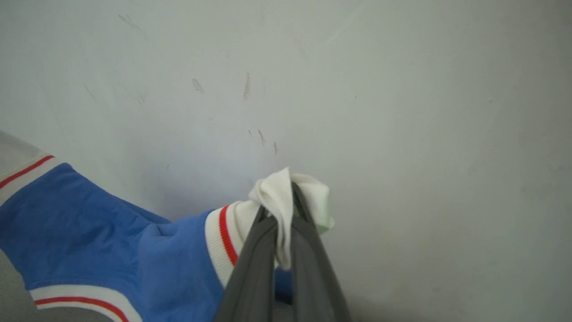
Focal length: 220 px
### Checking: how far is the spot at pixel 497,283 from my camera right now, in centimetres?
About 24.0 cm

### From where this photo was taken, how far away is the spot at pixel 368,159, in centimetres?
About 21.8 cm

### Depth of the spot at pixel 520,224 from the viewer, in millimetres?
About 201 mm

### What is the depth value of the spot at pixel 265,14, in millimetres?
About 186 mm

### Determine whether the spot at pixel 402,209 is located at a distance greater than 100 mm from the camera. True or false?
True

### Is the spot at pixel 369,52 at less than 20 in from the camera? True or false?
True

